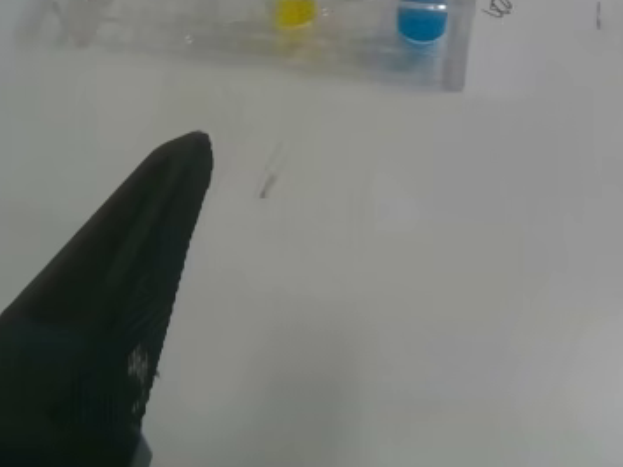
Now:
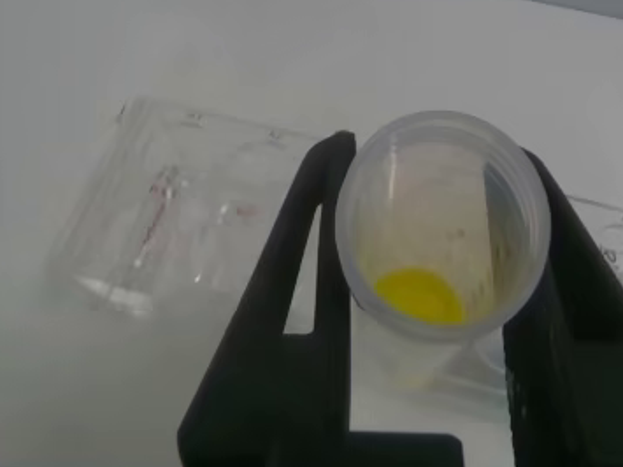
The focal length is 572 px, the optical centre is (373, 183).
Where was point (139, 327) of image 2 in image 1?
[97, 57]
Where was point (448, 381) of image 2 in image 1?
[333, 63]
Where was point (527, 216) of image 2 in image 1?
moved
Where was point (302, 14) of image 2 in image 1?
out of view
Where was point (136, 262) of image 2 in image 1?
[89, 17]
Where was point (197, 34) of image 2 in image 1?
out of view
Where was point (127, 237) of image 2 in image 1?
[80, 3]
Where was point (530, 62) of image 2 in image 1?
out of view
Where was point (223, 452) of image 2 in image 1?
on the gripper
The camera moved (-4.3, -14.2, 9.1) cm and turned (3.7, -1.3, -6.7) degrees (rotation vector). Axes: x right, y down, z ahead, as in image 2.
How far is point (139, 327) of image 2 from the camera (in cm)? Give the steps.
In image 1: (97, 57)
Lens distortion: small
With the camera's turn undone = (97, 57) rotated by (-3.7, 1.3, 6.7) degrees = (130, 67)
Shift in y = 67 − 327 = -260 px
Pixels from centre = 67 − 183 = -116 px
Depth = (focal length × move down − pixels from centre × move ahead) / shift = (572 × (-14.2) − (-116) × 9.1) / (-260) = (-8122.4 − (-1055.6)) / (-260) = -7066.8 / (-260) = 27.2 cm
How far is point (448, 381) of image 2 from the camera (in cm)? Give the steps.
In image 1: (333, 63)
Lens distortion: small
With the camera's turn undone = (333, 63) rotated by (-3.7, 1.3, 6.7) degrees = (358, 98)
Shift in y = 98 − 381 = -283 px
Pixels from centre = 98 − 183 = -85 px
Depth = (focal length × move down − pixels from centre × move ahead) / shift = (572 × (-14.2) − (-85) × 9.1) / (-283) = (-8122.4 − (-773.5)) / (-283) = -7348.9 / (-283) = 26.0 cm
